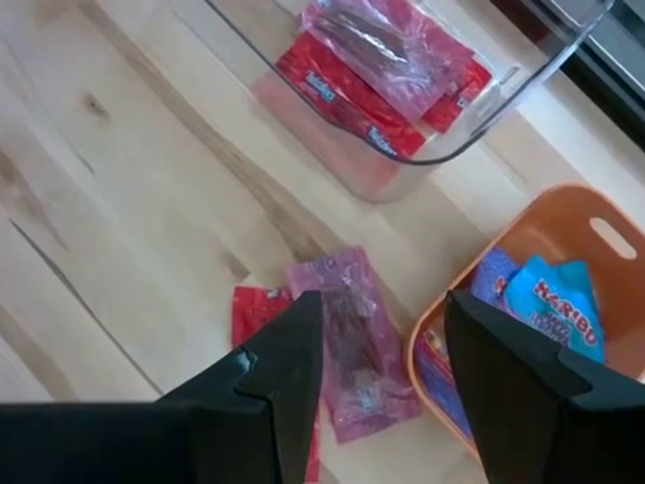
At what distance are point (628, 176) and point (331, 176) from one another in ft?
0.718

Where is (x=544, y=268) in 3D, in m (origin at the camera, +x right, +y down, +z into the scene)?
(0.140, 0.016, 0.265)

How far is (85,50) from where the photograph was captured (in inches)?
12.06

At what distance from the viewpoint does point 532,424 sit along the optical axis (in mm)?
66

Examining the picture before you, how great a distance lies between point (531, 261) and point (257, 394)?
25.0 centimetres

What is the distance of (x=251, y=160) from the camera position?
29.6cm

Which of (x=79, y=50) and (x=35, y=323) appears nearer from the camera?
(x=35, y=323)

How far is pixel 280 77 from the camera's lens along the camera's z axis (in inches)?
11.88

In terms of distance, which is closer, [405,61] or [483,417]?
[483,417]

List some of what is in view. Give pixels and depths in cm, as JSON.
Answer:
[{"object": "orange bin", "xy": [625, 338], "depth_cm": 24.8}, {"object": "pink candy", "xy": [356, 343], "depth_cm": 27.2}]

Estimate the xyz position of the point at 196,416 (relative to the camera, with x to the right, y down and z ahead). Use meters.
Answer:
(-0.010, 0.014, 0.035)

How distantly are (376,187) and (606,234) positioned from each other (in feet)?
0.475

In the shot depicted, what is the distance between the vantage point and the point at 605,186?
11.91 inches

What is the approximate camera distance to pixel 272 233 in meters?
0.287

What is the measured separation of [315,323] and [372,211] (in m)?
0.213

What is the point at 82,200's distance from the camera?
0.941 feet

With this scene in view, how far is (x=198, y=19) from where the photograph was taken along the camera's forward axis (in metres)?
0.314

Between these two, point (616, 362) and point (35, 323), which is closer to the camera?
point (616, 362)
